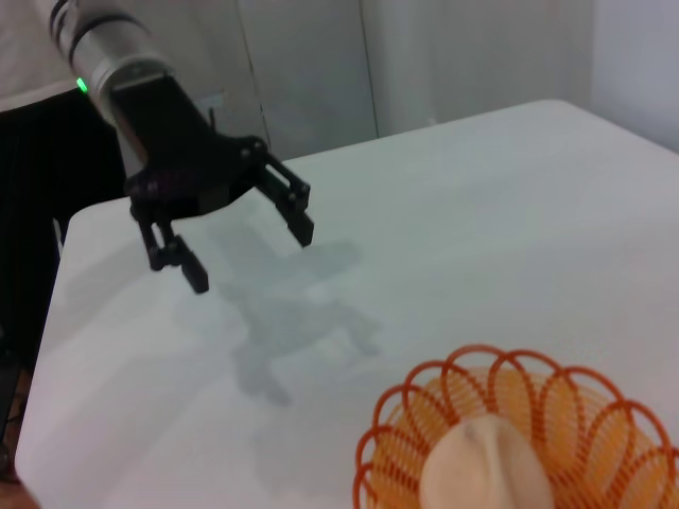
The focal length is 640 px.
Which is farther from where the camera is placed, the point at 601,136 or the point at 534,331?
the point at 601,136

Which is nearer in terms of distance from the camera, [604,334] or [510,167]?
[604,334]

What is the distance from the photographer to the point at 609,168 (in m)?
0.646

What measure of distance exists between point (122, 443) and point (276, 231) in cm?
26.3

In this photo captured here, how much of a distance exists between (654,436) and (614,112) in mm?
515

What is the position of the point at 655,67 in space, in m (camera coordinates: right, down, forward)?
(0.327, -0.200, 0.688)

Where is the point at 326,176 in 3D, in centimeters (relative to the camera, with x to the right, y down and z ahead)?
(-2.3, -8.8, 70.7)

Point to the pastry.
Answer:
(486, 466)

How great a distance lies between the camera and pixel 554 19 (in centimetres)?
92.4

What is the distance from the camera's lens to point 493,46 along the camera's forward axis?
3.759 ft

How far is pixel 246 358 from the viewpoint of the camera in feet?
1.507

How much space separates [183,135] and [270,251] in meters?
0.234

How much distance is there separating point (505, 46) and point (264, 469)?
929mm

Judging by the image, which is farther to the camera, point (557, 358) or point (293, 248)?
point (293, 248)

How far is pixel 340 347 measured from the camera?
18.07 inches

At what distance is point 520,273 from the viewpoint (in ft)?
1.676

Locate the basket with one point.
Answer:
[552, 398]

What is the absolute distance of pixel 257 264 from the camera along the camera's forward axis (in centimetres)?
56.8

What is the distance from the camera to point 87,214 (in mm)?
693
